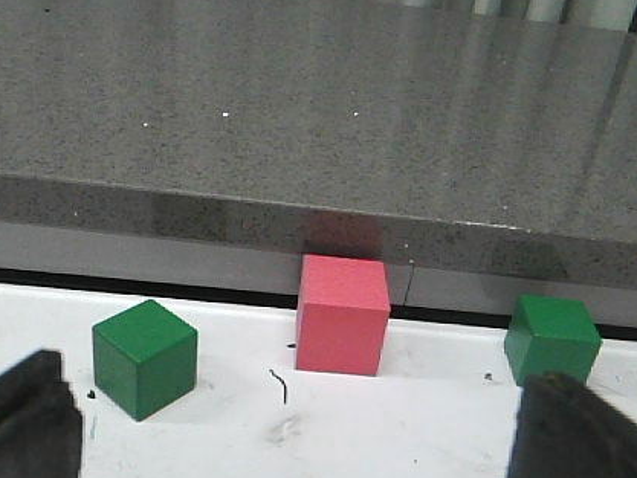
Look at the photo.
The scene depth at the spot at column 219, row 55 is 795 mm.
The segment joining the spot at column 278, row 261 and the spot at column 3, row 452 has a length of 487 mm.
In camera coordinates, the spot at column 391, row 385 has a depth of 530 mm.
